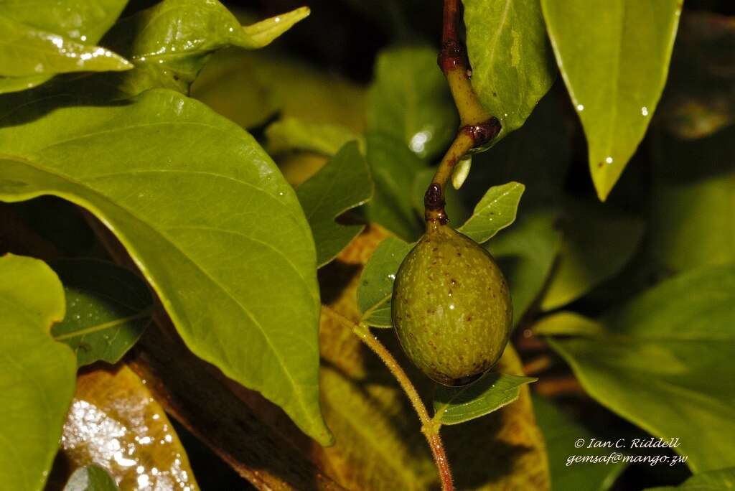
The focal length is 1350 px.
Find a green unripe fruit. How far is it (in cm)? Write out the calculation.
Pixel: (451, 306)
Edges: (438, 224), (461, 385)
Span in the image = sqrt((461 - 438)**2 + (385 - 224)**2) = 163 px
Real span ~ 3.5 cm
Depth = focal length * real span / span in the image = 1350 * 3.5 / 163 = 29.0 cm
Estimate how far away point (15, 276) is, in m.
0.296
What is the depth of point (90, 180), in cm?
29.7
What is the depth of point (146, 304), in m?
0.336
